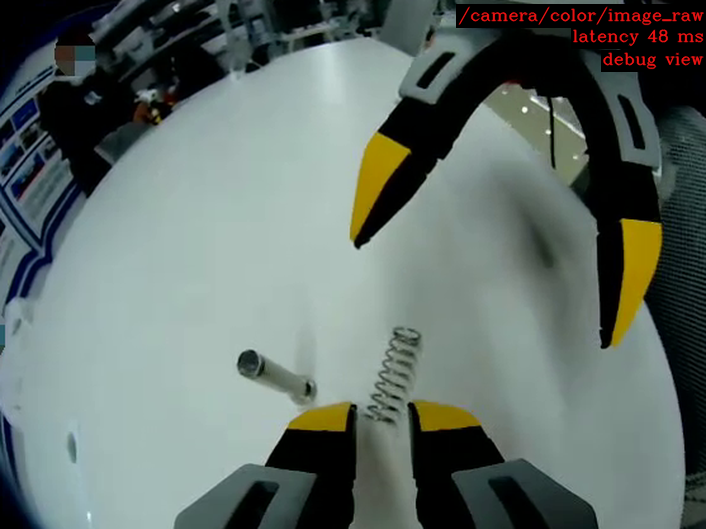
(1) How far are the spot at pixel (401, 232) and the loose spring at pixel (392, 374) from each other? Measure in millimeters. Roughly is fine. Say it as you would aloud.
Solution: one hundred millimetres
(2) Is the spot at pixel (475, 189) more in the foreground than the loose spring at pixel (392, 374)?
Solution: no
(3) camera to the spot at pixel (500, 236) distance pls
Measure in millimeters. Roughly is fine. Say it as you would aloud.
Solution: one hundred seventy-one millimetres
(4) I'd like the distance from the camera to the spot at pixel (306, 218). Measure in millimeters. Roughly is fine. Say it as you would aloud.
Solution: two hundred eighteen millimetres
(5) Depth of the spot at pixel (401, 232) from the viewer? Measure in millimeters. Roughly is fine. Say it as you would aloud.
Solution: one hundred eighty-nine millimetres
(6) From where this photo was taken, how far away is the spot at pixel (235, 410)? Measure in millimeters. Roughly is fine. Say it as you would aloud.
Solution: one hundred thirty-six millimetres
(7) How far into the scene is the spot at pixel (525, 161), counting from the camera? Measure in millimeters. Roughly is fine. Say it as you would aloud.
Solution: two hundred seventeen millimetres
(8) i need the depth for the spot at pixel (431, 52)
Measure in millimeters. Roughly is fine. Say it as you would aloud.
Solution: ninety-four millimetres
